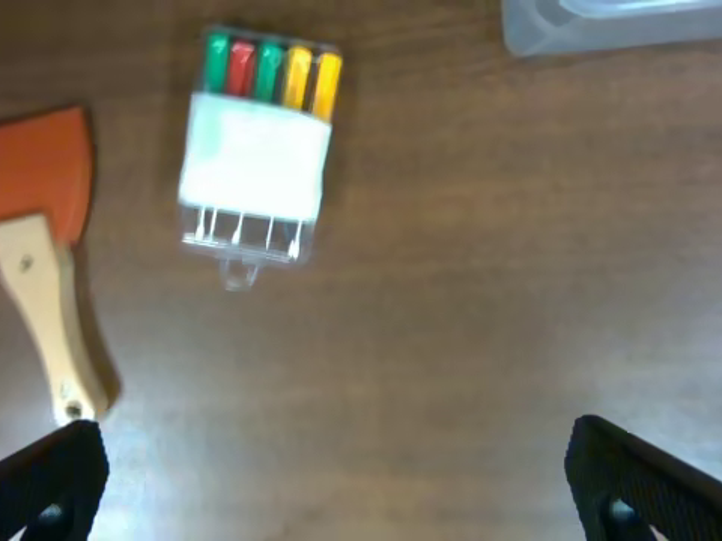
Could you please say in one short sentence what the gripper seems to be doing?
The open gripper seems to be hovering over a table, perhaps about to pick up one of the items on it.

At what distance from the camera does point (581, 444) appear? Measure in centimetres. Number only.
9.3

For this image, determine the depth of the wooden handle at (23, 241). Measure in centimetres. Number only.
25.9

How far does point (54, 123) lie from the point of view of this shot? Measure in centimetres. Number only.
25.9

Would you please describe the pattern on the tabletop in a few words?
Brown wood grain

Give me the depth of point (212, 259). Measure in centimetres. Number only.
27.3

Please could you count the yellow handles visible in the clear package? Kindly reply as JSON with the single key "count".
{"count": 2}

